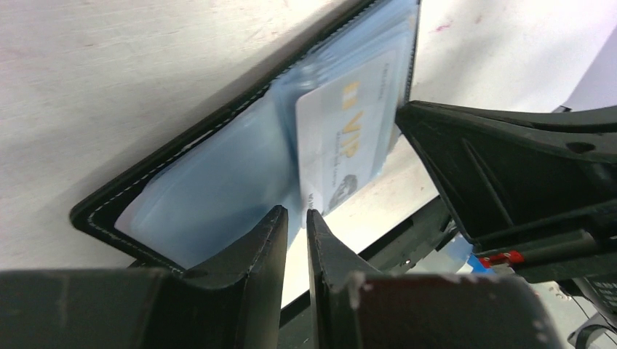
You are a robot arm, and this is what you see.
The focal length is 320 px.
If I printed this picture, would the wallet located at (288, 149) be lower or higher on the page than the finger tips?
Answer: Higher.
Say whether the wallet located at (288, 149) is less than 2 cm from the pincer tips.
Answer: No.
